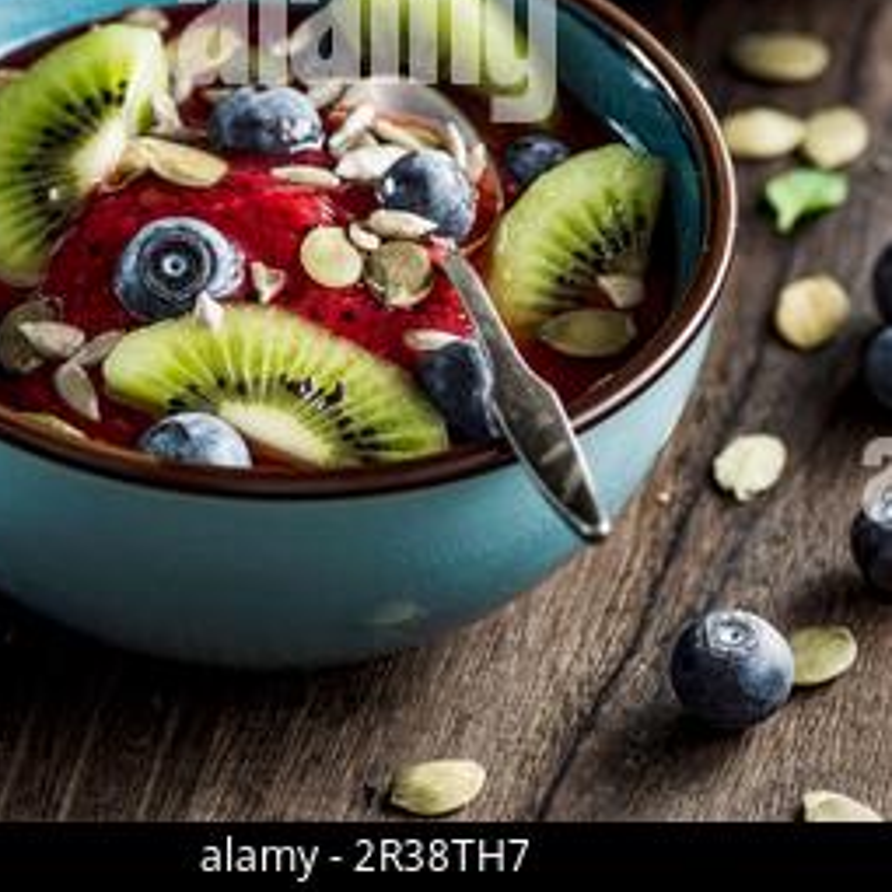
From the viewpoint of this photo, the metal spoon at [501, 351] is 65.1 centimetres away.
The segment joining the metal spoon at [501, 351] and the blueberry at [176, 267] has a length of 4.9 centimetres.
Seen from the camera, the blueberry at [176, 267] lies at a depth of 66.7 centimetres.
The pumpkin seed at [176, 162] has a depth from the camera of 69.2 centimetres.
